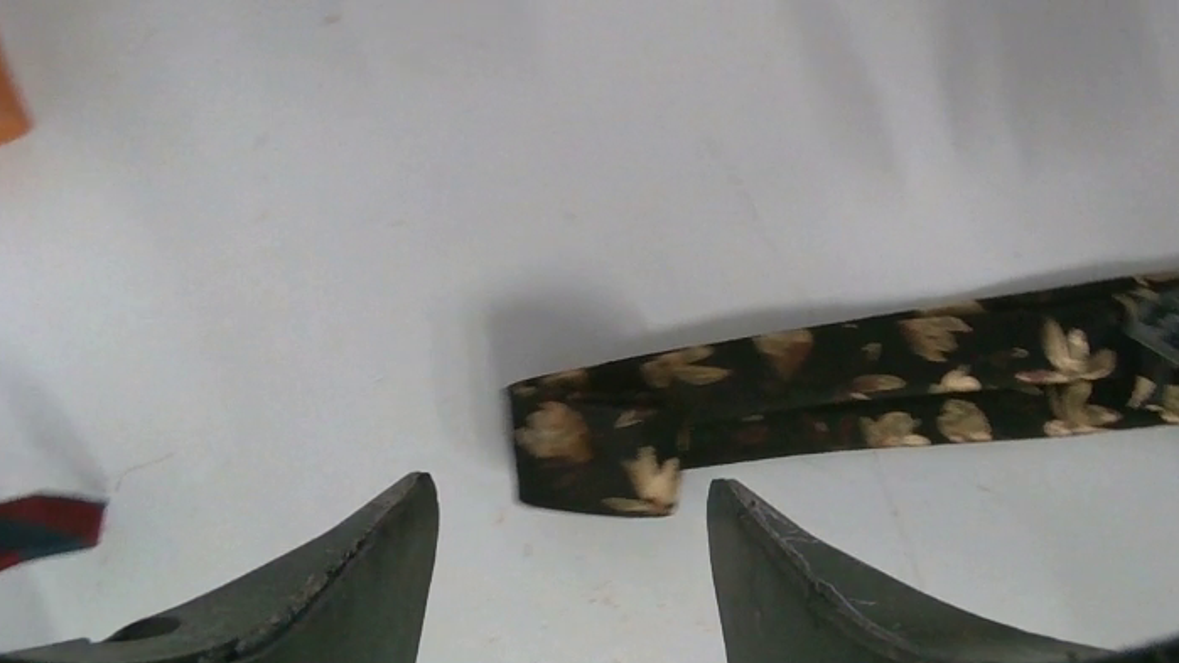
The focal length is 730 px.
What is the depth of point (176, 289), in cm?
30.1
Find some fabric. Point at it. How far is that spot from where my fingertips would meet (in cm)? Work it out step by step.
Where the fingertips would meet: at (565, 493), depth ≈ 14.9 cm
Fabric: at (1011, 366), depth ≈ 29.3 cm
Forward = object depth - fingertip depth = 29.3 - 14.9 = 14.4 cm
Right of the fingertips ≈ 17.9 cm
Down from the fingertips ≈ -3.4 cm
Total distance = √(forward² + right² + down²) = √(14.4² + 17.9² + (-3.4)²) = 23.2 cm
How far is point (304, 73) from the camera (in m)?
0.297
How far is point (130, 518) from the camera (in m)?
0.306
